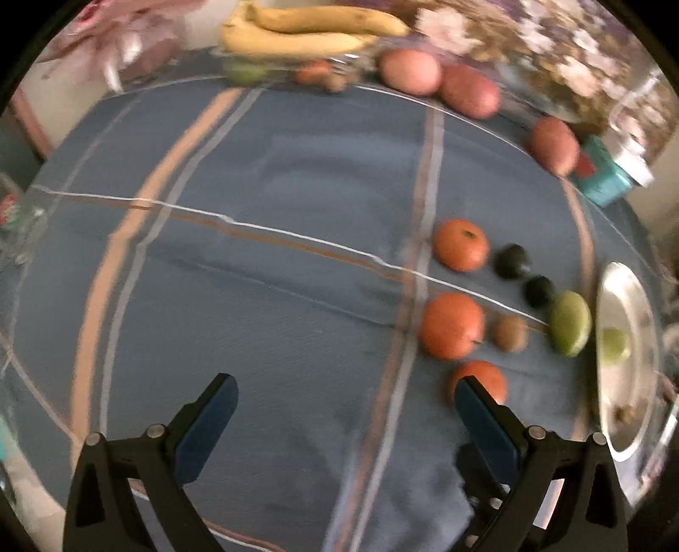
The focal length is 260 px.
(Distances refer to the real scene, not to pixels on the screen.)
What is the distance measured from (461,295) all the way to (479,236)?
0.047 metres

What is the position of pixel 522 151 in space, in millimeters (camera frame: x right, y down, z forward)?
(222, -182, 229)

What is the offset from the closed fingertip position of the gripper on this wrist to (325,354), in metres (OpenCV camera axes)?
(-0.010, -0.002, 0.017)

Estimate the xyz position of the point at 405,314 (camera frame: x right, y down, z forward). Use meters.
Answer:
(0.039, 0.010, 0.159)

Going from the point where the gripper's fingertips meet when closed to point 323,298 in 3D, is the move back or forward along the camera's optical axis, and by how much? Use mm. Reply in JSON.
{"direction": "forward", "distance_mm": 26}

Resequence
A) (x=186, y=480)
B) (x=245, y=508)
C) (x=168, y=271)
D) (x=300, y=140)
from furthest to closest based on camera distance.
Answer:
(x=300, y=140) → (x=168, y=271) → (x=245, y=508) → (x=186, y=480)

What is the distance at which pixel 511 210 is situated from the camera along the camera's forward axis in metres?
0.194

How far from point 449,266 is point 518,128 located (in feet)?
0.990

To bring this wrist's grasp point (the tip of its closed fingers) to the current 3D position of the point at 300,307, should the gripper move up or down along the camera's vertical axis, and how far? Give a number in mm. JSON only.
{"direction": "up", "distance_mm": 29}

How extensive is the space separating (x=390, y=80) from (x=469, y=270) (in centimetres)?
24.3

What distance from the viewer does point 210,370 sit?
0.450ft

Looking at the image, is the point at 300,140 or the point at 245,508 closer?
the point at 245,508

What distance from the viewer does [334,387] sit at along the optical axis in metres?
0.143

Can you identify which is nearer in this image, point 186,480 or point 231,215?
point 186,480

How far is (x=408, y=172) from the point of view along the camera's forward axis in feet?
0.628

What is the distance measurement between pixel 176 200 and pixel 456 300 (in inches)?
8.37

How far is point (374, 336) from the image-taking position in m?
0.153

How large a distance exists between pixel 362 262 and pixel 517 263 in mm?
117

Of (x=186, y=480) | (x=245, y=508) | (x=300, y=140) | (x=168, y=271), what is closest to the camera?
(x=186, y=480)

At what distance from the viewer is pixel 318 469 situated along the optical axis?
12.8 centimetres

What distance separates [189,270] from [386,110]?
0.777 ft

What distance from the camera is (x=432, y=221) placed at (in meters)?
0.180

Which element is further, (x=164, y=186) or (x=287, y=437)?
(x=164, y=186)

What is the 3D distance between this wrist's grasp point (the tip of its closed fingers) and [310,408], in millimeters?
34

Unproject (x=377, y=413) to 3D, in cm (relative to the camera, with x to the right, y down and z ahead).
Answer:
(2.0, 6.7, 14.1)

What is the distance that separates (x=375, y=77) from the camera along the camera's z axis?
23.6 centimetres

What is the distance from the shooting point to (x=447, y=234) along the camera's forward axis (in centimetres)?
15.6
